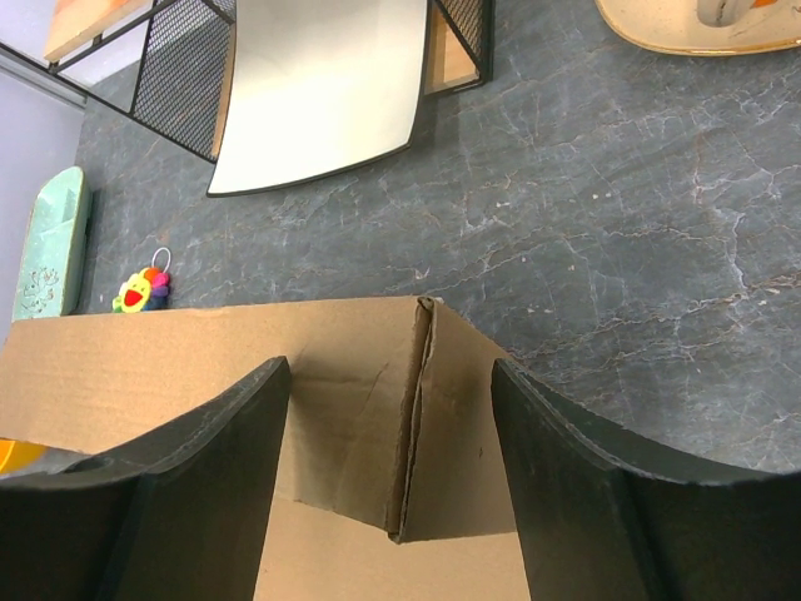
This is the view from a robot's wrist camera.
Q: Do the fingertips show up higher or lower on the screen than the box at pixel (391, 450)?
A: higher
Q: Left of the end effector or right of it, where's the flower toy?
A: left
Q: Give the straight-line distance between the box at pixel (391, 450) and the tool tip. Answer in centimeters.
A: 3.2 cm
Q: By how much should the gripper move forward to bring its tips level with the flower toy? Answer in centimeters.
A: 25.1 cm
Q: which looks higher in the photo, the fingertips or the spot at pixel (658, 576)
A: the fingertips
